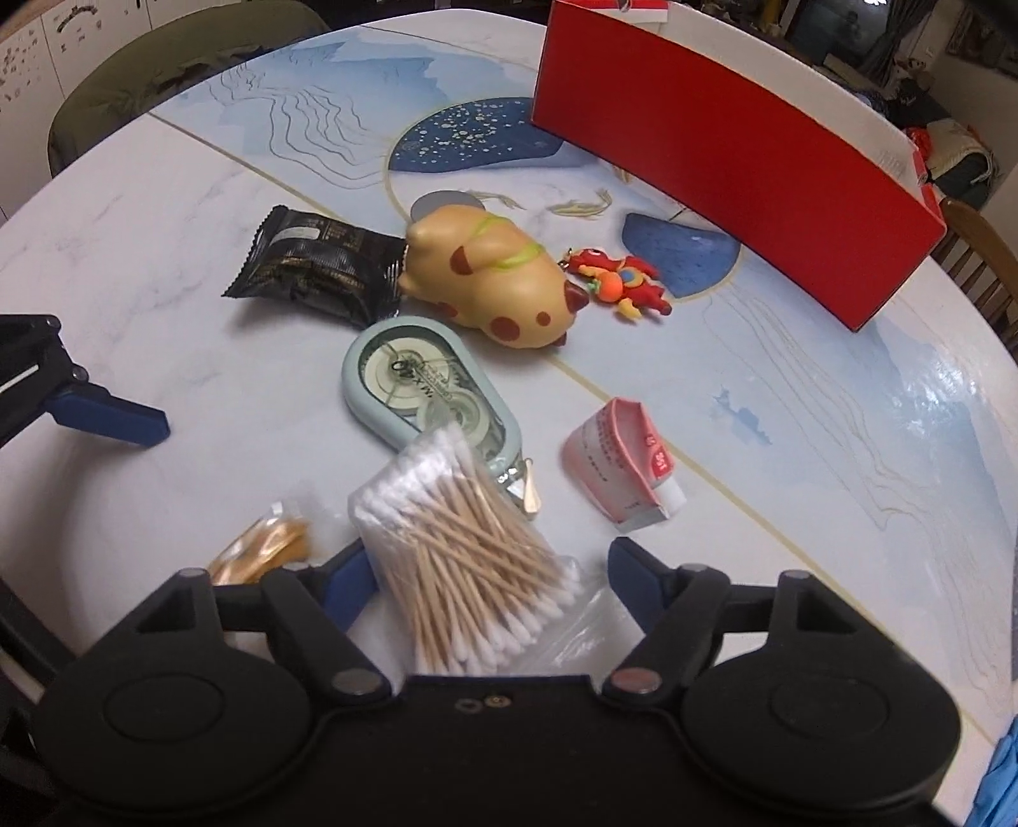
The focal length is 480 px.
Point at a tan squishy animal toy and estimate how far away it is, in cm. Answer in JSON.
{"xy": [471, 263], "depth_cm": 17.3}
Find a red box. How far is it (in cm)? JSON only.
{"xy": [733, 127], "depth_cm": 21.1}
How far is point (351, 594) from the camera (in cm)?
11.7
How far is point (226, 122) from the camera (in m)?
0.289
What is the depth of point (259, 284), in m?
0.179
